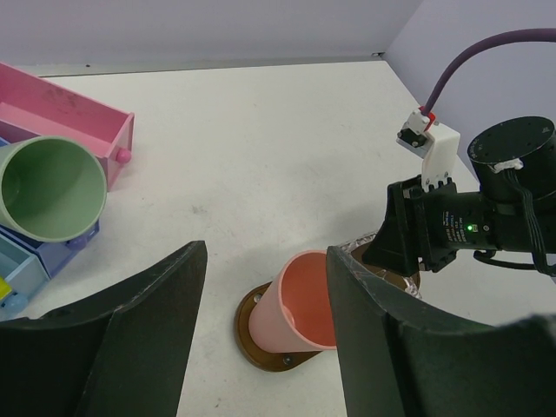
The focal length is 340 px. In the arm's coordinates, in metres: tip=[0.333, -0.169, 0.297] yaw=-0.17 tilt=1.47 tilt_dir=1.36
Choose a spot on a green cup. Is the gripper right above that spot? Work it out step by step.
Green cup: pixel (53, 200)
Spot straight below the gripper: (177, 357)
Error right in the image ~ -0.151 m
Error up in the image ~ 0.121 m
Image right, in the arm's axes = (cos(yaw), sin(yaw)) = (cos(-0.17), sin(-0.17)) = (0.986, -0.169)
Image up, in the arm's axes = (-sin(yaw), cos(yaw)) = (0.169, 0.986)
Move = error right * image right + error up * image up = -0.151 * (0.986, -0.169) + 0.121 * (0.169, 0.986) = (-0.128, 0.145) m
New position = tip + move = (0.333, -0.169) + (-0.128, 0.145) = (0.205, -0.024) m
Distance to move = sqrt((-0.128)**2 + 0.145**2) = 0.193 m
Lined up (within 0.02 m)? 0.193 >= 0.02, so no
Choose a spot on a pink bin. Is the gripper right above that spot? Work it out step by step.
Pink bin: pixel (37, 108)
Spot straight below the gripper: (177, 357)
Error right in the image ~ -0.228 m
Error up in the image ~ 0.280 m
Image right, in the arm's axes = (cos(yaw), sin(yaw)) = (cos(-0.17), sin(-0.17)) = (0.986, -0.169)
Image up, in the arm's axes = (-sin(yaw), cos(yaw)) = (0.169, 0.986)
Move = error right * image right + error up * image up = -0.228 * (0.986, -0.169) + 0.280 * (0.169, 0.986) = (-0.177, 0.315) m
New position = tip + move = (0.333, -0.169) + (-0.177, 0.315) = (0.156, 0.146) m
Distance to move = sqrt((-0.177)**2 + 0.315**2) = 0.361 m
Lined up (within 0.02 m)? 0.361 >= 0.02, so no
